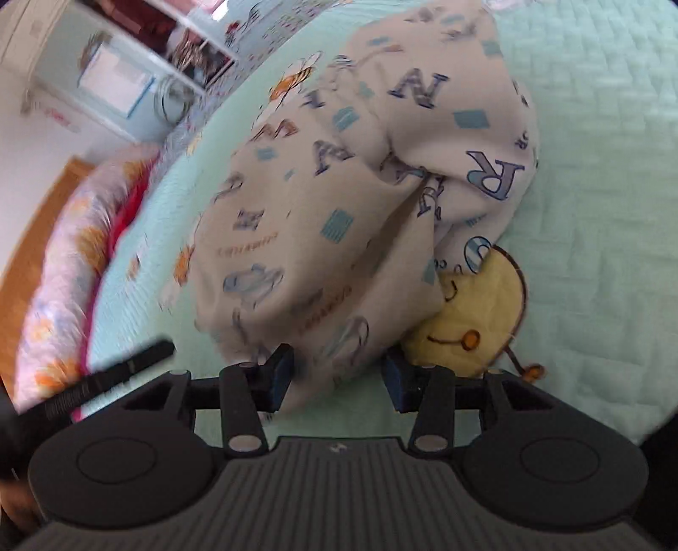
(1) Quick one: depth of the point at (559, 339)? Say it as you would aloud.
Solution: eleven centimetres
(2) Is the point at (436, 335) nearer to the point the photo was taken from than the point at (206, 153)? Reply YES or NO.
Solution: YES
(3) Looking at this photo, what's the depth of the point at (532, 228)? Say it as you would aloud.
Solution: thirteen centimetres
